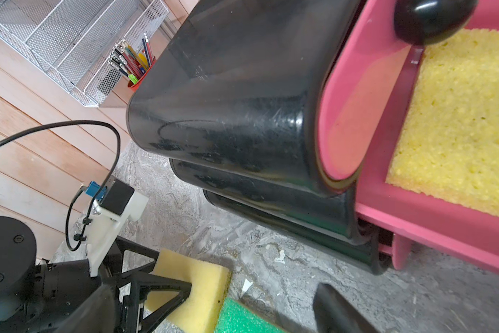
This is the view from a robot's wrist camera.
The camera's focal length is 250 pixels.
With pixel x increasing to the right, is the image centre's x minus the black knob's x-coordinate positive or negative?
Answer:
negative
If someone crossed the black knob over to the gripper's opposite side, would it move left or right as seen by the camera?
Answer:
left
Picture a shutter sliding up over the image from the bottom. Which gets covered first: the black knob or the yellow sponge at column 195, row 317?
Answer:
the yellow sponge
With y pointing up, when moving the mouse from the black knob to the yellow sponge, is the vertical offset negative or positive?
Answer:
negative
